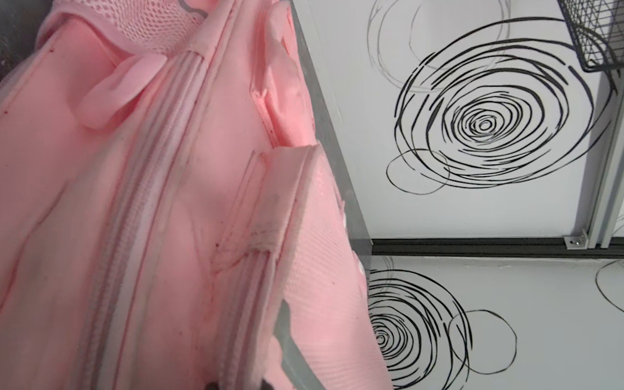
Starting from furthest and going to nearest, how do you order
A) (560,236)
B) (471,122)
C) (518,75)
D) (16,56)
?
(560,236) → (471,122) → (518,75) → (16,56)

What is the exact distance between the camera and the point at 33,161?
110 mm

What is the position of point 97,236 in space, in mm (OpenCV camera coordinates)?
(-58, 11, 92)

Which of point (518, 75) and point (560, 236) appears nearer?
point (518, 75)

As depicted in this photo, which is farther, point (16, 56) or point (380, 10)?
point (380, 10)

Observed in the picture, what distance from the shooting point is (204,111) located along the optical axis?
12.4 cm

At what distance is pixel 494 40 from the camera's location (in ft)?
2.00

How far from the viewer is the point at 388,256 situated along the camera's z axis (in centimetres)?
98.7

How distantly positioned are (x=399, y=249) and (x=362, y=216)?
146mm

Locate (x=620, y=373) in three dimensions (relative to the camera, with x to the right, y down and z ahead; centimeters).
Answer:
(50.0, 27.6, 74.1)

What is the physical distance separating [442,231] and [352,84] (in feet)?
1.39

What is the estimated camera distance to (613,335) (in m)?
0.78

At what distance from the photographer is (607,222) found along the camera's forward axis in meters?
0.80

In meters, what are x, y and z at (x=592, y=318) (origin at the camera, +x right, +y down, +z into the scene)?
(0.500, 0.211, 0.804)

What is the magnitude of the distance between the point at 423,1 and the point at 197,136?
0.56 meters

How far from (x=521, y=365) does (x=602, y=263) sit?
0.860ft

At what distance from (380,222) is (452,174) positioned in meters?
0.20

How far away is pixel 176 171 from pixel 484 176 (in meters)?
0.78

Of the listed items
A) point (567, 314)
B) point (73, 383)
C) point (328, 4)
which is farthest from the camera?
point (567, 314)

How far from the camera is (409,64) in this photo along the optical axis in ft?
2.12

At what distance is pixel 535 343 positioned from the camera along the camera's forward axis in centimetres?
79.7

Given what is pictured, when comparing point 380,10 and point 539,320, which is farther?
point 539,320

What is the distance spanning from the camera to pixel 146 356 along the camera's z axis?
85 millimetres
